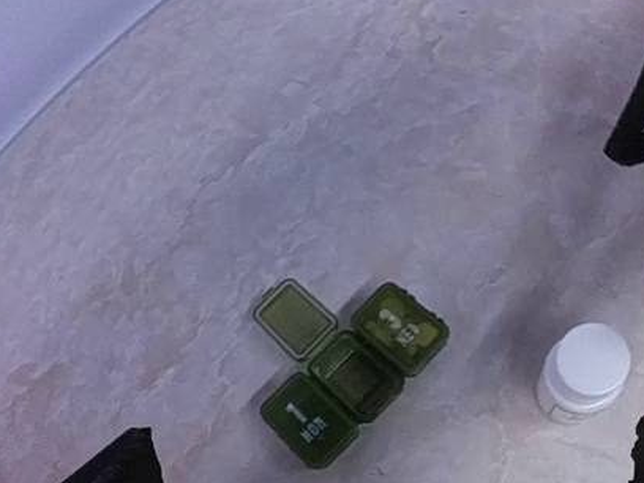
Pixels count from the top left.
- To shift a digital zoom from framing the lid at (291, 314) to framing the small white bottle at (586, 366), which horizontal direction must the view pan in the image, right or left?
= right
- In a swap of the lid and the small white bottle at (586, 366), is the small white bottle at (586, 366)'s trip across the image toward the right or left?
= left
